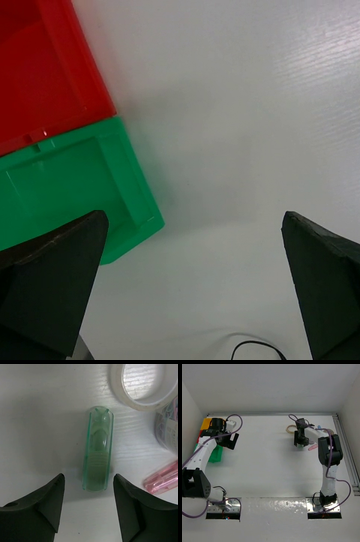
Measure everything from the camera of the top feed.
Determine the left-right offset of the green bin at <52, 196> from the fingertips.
Just about 17.4 centimeters left.
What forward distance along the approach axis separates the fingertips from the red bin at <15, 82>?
The red bin at <15, 82>: 19.1 centimeters.
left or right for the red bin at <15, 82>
That's left.
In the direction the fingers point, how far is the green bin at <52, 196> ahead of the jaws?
About 12.6 centimeters.
